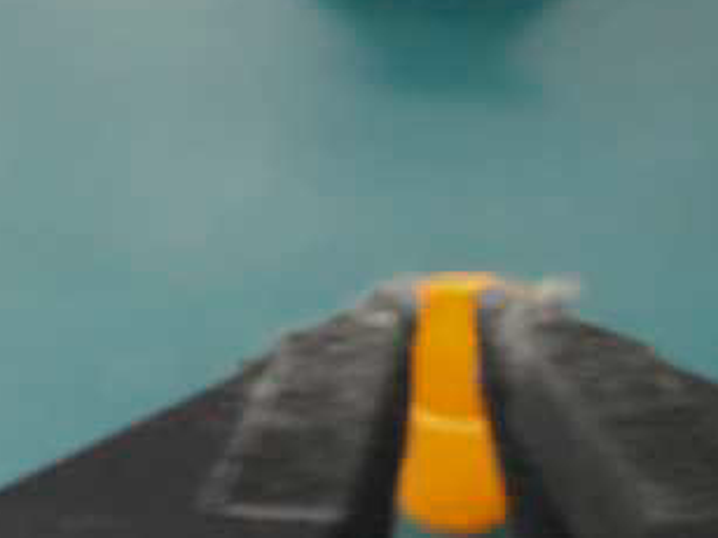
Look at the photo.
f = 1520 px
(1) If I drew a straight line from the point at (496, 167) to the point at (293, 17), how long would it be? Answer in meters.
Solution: roughly 0.120 m
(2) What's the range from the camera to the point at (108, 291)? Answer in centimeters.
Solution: roughly 52.1 cm
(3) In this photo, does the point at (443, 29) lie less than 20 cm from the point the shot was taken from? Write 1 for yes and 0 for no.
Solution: 0
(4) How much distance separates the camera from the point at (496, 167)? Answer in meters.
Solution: roughly 0.556 m
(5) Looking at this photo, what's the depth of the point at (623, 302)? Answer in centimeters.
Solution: roughly 51.0 cm
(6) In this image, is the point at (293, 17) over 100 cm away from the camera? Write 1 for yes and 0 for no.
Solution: 0
